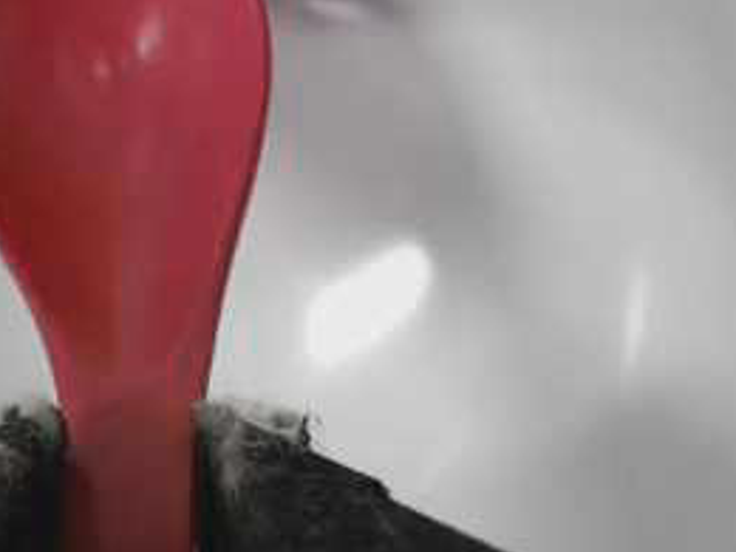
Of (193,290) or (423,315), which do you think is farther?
(423,315)

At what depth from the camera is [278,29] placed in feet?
0.744

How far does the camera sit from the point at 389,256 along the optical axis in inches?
9.07

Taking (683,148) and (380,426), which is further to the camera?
(380,426)

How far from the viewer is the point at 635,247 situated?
0.204m

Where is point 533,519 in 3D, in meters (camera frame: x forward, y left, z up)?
(0.213, -0.019, -0.028)

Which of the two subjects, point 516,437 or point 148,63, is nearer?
point 148,63

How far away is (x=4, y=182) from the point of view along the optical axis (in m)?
0.174

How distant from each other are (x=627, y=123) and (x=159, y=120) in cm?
5.4

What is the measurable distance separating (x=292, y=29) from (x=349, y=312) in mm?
36

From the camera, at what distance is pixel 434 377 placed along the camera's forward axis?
0.229 meters

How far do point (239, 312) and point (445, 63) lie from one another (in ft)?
0.135

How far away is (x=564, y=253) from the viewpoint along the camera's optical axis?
215 millimetres

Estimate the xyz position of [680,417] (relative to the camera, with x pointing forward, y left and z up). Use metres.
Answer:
(0.194, -0.032, -0.015)

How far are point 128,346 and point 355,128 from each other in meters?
0.068

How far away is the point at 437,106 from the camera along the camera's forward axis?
0.223 m

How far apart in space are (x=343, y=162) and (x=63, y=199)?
0.063 meters

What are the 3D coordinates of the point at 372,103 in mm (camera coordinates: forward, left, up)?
(227, 0, 21)

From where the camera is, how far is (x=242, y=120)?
6.95 inches

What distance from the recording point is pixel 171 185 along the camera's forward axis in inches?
6.84
